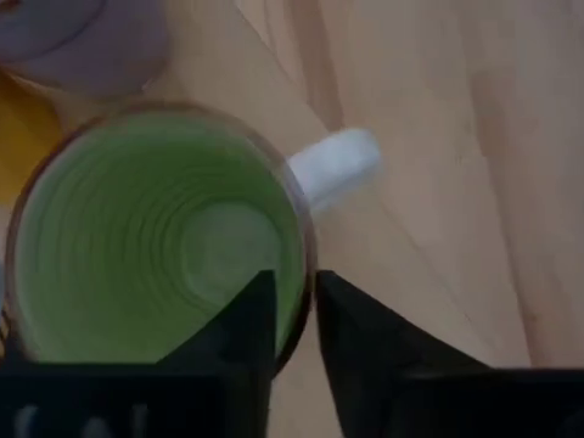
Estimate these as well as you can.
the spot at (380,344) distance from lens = 6.7 centimeters
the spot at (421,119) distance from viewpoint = 34.7 centimeters
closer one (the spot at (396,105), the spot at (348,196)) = The spot at (348,196)
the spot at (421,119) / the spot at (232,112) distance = 20.1 centimeters
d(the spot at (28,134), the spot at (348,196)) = 16.3 centimeters
